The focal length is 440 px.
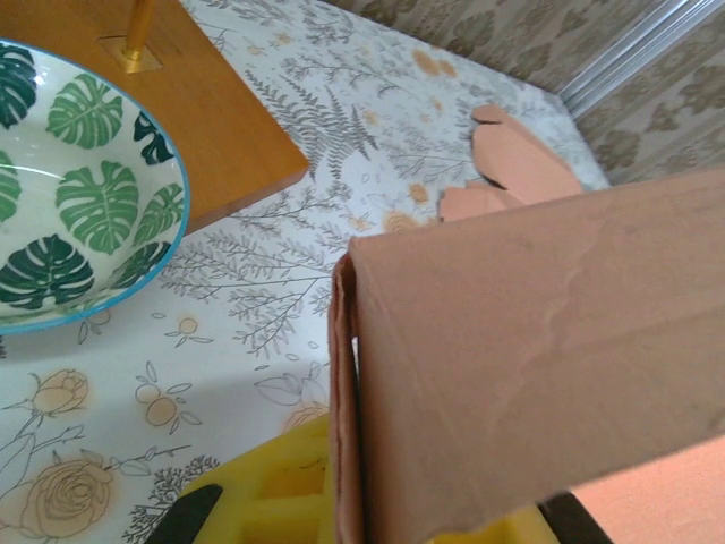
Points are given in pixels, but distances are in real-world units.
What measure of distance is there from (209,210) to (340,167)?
0.426 ft

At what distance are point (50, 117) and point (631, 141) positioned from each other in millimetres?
768

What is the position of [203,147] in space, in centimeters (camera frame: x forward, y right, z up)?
(25.0, -9.3, 7.1)

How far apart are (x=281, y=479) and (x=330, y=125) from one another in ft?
1.050

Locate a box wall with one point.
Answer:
(532, 363)

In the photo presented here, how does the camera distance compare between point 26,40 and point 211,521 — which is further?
point 26,40

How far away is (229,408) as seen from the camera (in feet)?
0.694

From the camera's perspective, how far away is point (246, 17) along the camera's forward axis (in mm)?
355

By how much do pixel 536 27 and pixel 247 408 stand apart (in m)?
0.613

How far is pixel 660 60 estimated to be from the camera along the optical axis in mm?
657

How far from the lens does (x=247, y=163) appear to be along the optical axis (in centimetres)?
26.3

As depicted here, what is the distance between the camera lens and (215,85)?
277 mm

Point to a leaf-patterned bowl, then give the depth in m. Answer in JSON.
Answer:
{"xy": [68, 193], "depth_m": 0.201}

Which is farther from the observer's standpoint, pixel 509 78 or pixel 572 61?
pixel 572 61

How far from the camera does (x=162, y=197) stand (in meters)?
0.190

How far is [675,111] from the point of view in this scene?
646 millimetres

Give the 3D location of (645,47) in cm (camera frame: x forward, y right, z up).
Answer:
(65.1, 41.5, 33.6)

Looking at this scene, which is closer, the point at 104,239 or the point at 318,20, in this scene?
the point at 104,239

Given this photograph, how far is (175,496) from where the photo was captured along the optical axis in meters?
0.183
